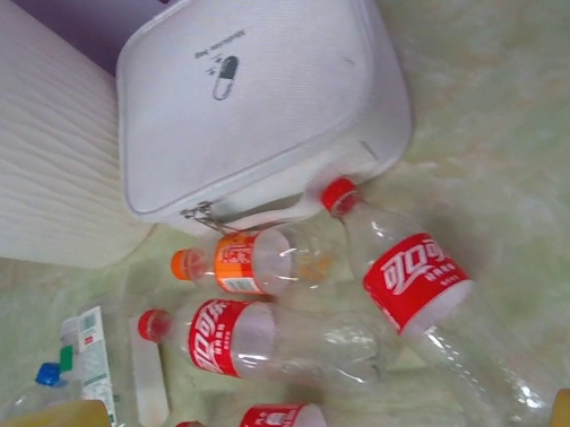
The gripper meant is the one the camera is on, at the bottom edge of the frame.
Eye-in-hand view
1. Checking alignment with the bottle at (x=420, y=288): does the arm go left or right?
right
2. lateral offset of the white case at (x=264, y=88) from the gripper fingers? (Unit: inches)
2in to the left
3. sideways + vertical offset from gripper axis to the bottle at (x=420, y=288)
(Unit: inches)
2in to the right, 3in down
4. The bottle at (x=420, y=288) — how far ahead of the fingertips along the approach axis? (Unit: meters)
0.17m
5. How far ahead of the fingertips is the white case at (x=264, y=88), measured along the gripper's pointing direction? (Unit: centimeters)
30cm
